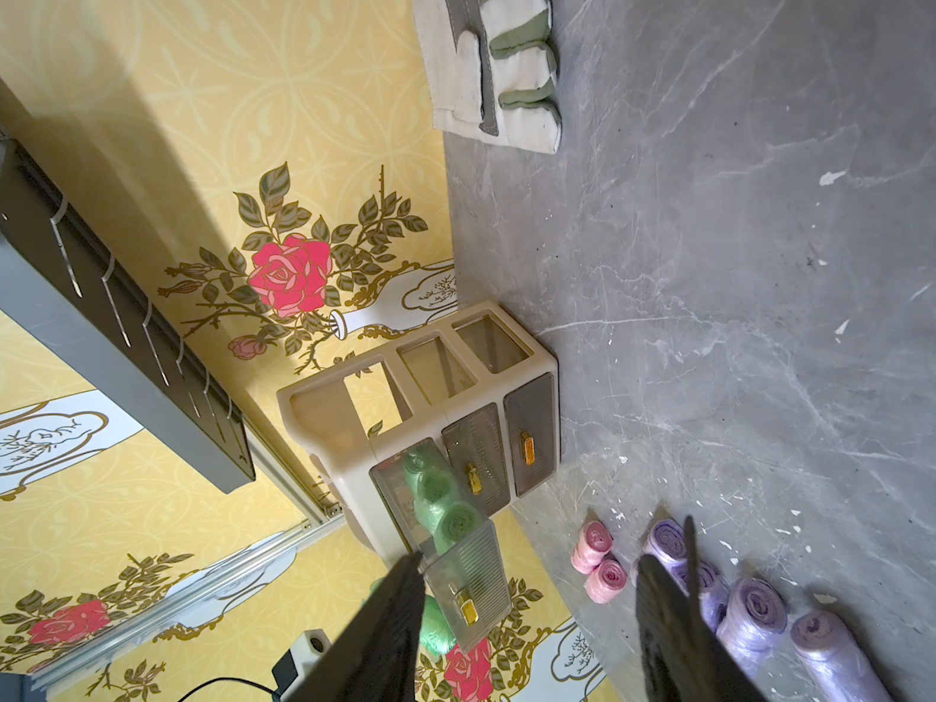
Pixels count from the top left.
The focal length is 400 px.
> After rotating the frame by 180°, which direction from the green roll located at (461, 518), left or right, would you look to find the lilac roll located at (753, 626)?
left
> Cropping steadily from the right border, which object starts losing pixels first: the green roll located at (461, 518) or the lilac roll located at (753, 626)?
the lilac roll
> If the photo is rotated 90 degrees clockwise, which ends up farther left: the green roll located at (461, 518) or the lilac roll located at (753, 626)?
the lilac roll
